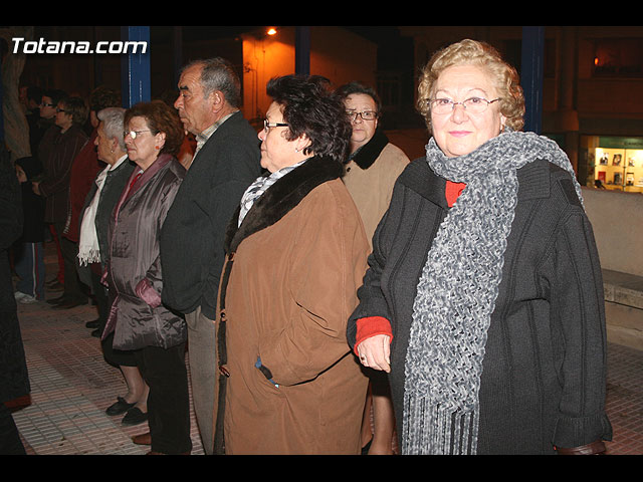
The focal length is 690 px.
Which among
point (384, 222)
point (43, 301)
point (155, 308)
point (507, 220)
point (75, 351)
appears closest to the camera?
point (507, 220)

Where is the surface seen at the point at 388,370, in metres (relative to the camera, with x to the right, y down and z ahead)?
(0.24, 0.45, 2.42)

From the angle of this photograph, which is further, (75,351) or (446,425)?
(75,351)

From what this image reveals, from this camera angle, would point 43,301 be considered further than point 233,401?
Yes

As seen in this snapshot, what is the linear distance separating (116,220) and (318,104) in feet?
5.82

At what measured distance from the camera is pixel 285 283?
268 cm

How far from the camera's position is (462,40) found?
2367 millimetres

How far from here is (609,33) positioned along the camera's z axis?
93.7 feet

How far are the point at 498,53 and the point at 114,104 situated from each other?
203 inches

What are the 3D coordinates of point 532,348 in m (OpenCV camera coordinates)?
(0.65, 0.33, 2.12)

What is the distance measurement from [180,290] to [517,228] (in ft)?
6.41

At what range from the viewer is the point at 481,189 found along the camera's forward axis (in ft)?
7.19

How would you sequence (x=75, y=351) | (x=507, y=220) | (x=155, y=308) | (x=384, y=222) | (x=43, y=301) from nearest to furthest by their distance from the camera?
(x=507, y=220)
(x=384, y=222)
(x=155, y=308)
(x=75, y=351)
(x=43, y=301)

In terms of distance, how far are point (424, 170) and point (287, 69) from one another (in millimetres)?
24958

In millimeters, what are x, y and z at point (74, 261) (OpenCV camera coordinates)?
(-2602, 217, 7270)

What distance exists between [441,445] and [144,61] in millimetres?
4981

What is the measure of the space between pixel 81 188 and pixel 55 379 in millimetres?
1854

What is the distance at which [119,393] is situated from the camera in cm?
540

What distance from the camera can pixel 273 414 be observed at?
9.00ft

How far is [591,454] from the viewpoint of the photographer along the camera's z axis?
205cm

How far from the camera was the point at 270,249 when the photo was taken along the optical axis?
8.90 feet

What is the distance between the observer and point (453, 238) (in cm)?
222

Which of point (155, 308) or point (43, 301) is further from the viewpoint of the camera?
point (43, 301)
